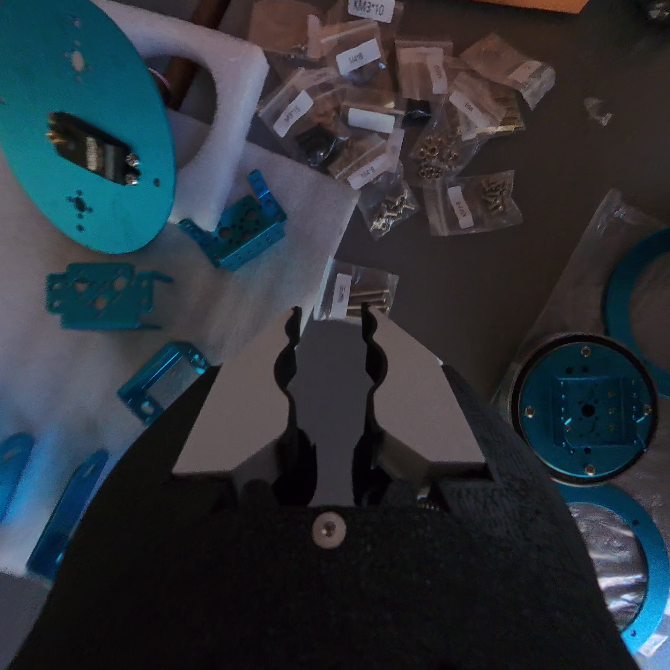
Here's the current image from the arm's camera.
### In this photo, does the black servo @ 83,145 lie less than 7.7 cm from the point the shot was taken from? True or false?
false

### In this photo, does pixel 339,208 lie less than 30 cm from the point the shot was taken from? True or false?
true

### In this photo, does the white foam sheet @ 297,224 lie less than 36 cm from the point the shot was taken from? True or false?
true

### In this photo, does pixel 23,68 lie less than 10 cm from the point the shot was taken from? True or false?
false

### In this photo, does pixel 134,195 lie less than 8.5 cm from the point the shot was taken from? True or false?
false

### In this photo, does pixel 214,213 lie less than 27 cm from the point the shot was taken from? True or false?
true

